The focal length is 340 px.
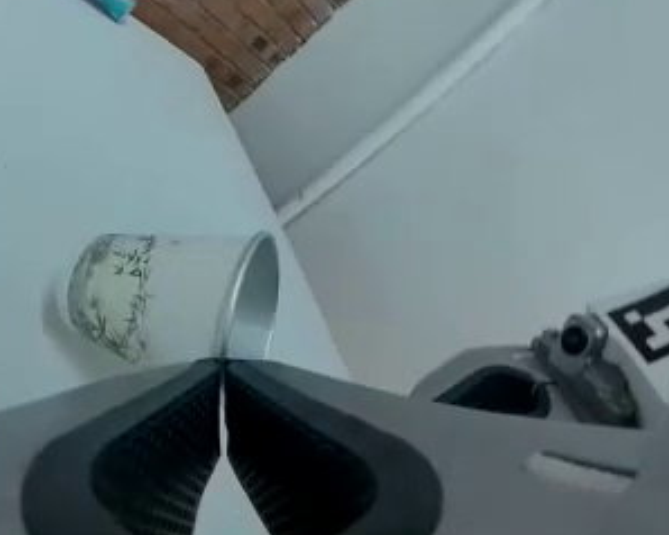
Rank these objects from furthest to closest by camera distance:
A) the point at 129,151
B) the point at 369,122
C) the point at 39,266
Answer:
1. the point at 369,122
2. the point at 129,151
3. the point at 39,266

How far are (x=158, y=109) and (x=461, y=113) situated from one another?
21.39 inches

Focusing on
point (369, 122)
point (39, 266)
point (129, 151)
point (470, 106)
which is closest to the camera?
point (39, 266)

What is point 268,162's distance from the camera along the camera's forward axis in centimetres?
80.0

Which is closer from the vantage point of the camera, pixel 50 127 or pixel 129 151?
pixel 50 127

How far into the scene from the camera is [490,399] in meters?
0.206

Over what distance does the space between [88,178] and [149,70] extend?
31.6 cm

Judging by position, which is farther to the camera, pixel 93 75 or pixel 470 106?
pixel 470 106

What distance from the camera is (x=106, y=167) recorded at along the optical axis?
22.7cm

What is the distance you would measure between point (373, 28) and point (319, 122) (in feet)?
0.899

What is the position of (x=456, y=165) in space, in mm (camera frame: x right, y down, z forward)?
(228, -176, 615)

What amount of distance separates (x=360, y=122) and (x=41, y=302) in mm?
691

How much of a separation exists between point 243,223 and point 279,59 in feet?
2.177

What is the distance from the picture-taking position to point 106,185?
219mm

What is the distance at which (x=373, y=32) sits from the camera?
712 millimetres

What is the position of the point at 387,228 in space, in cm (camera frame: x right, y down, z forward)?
(10.0, -7.2, 65.9)

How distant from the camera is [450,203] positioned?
2.015 ft

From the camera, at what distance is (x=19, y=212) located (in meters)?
0.140

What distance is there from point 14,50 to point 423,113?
0.675m

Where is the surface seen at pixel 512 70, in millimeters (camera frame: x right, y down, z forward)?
(358, -344, 579)

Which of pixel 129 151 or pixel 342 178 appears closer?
pixel 129 151

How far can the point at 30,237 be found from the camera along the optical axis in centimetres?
14.2

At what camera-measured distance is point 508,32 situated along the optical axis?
576 mm
